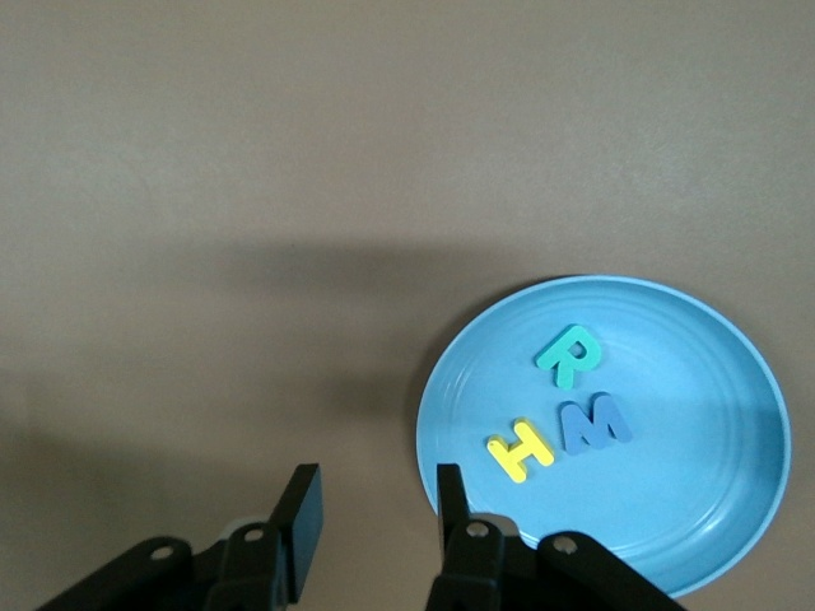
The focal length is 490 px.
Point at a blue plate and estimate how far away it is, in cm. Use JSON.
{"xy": [680, 497], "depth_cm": 28.4}
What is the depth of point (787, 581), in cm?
28.8
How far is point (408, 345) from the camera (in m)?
0.31
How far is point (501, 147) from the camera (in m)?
0.28
